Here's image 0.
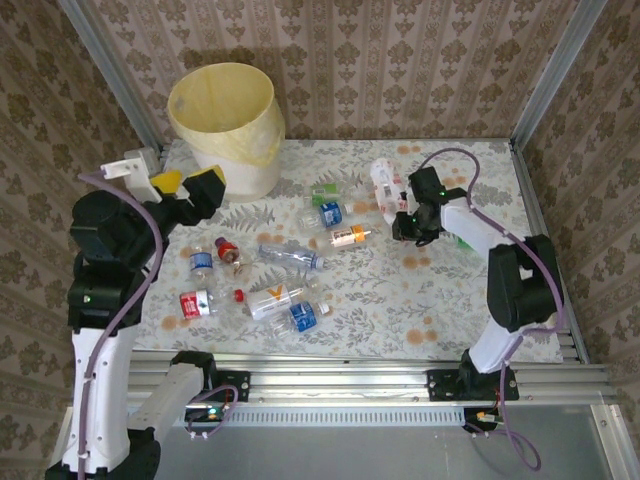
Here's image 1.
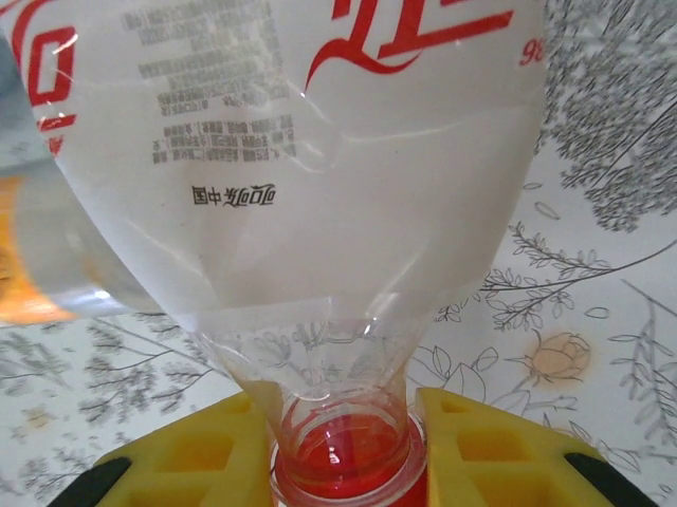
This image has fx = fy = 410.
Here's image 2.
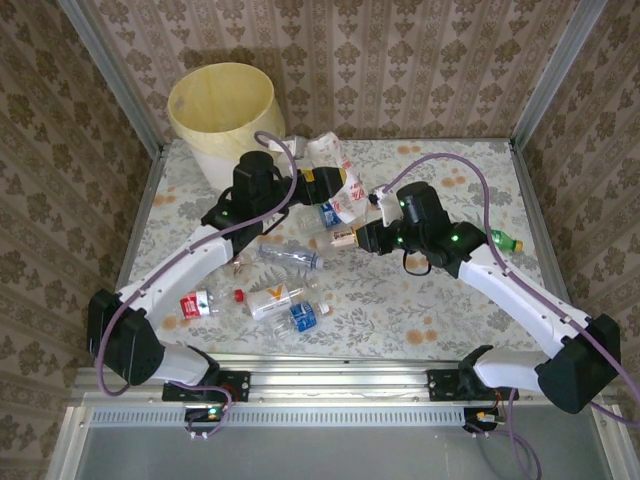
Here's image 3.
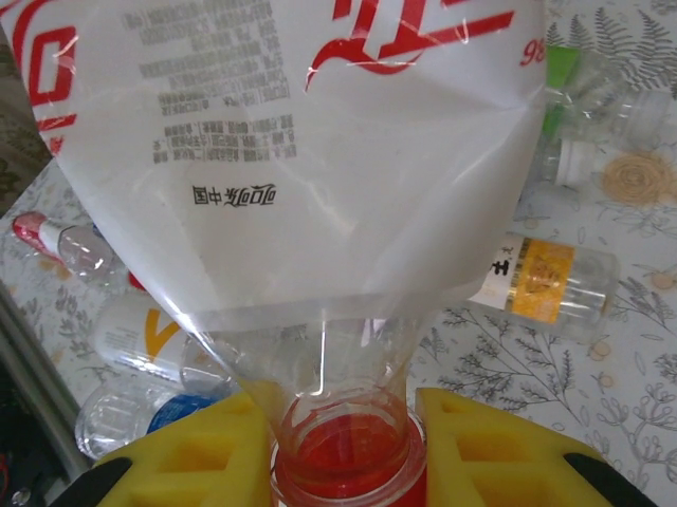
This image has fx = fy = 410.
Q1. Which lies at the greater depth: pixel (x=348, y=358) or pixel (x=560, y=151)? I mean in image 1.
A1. pixel (x=560, y=151)

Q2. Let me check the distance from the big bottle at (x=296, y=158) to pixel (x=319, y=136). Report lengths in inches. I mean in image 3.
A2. 0.2

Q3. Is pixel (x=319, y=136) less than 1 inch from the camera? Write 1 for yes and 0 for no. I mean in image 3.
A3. 0

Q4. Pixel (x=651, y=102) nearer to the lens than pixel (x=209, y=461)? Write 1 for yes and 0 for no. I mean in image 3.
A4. 0

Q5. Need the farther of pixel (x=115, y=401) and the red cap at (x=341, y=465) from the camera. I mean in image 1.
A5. pixel (x=115, y=401)

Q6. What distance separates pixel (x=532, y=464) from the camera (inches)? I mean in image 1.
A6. 2.4

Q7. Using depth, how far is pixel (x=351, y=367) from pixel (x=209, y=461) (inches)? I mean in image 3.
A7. 1.2

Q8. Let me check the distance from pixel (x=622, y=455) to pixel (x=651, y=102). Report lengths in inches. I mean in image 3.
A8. 8.8

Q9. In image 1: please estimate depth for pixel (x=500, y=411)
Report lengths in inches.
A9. 3.0

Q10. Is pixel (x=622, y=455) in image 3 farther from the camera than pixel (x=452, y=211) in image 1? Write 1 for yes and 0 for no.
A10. 1

